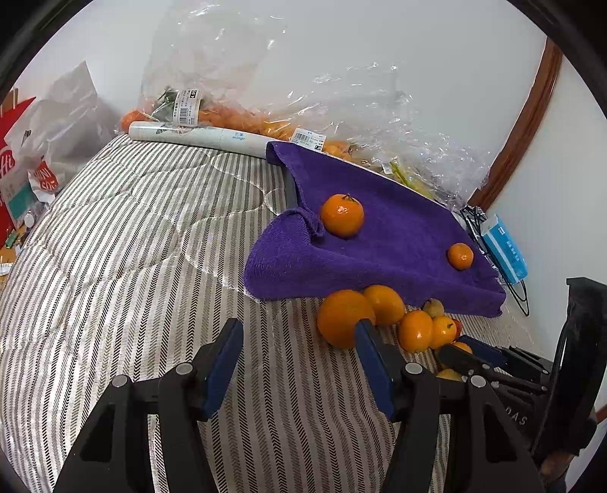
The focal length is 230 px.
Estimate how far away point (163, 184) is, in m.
0.206
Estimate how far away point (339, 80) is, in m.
0.314
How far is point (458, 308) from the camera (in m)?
0.229
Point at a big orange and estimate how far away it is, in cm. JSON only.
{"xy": [342, 308], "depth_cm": 14.5}
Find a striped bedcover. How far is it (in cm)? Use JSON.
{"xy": [125, 278], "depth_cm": 13.1}
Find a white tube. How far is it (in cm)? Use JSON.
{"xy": [224, 139], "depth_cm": 27.6}
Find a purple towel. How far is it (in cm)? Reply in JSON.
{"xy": [401, 245], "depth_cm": 27.7}
